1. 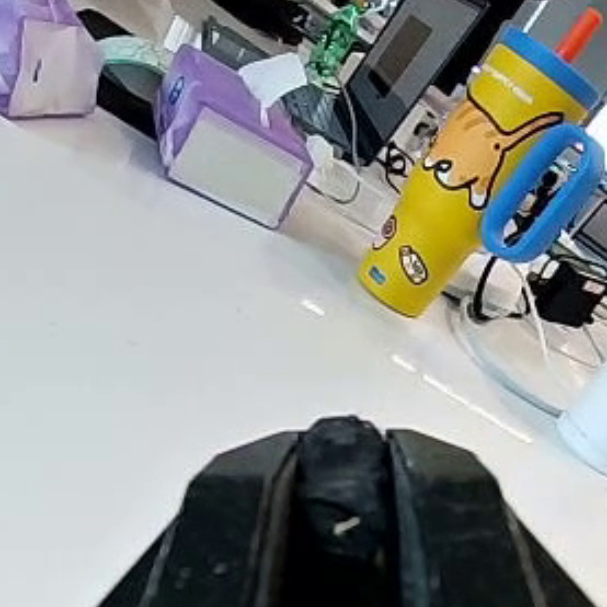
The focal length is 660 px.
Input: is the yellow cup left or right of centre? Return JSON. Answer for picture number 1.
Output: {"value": "right"}
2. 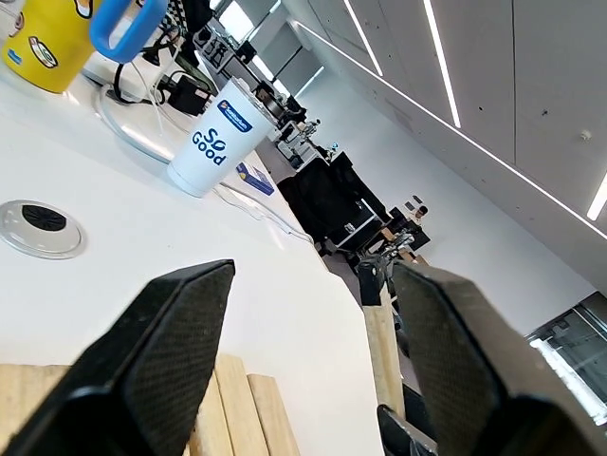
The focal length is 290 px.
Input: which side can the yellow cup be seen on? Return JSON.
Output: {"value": "left"}
